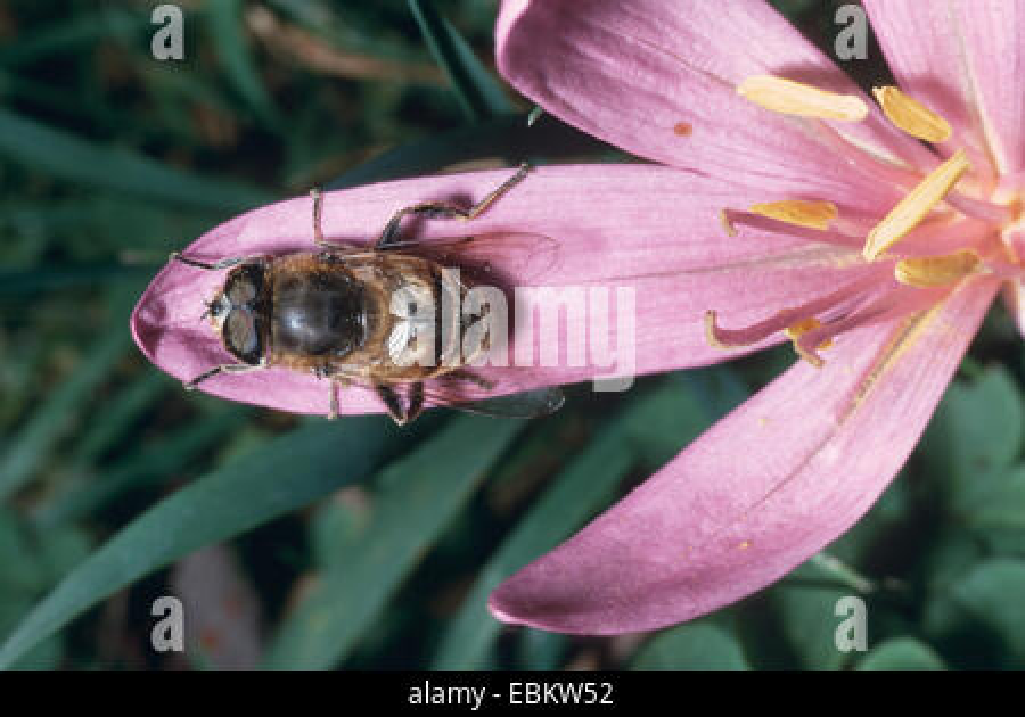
**Question:** For this image, is the flower petal near x=591, y=253 less than 16 centimeters away from the camera?
[A] Yes
[B] No
**Answer:** [A] Yes

**Question:** Judge whether the drone fly near x=363, y=315 lies more than 20 centimeters away from the camera.
[A] Yes
[B] No
**Answer:** [B] No

**Question:** Which is farther from the spot the photo was taken from, the point at x=966, y=501 or the point at x=670, y=595?
[A] the point at x=966, y=501
[B] the point at x=670, y=595
**Answer:** [A] the point at x=966, y=501

**Question:** Estimate depth: the point at x=771, y=426.
[A] 3.6 centimeters
[B] 5.3 centimeters
[C] 8.0 centimeters
**Answer:** [C] 8.0 centimeters

**Question:** If I'm looking through this camera, how far away is the point at x=342, y=444?
[A] 14.0 centimeters
[B] 21.6 centimeters
[C] 9.1 centimeters
**Answer:** [C] 9.1 centimeters

**Question:** how far apart the flower petal near x=591, y=253 and the drone fly near x=363, y=315
**Answer:** 1.2 centimeters.

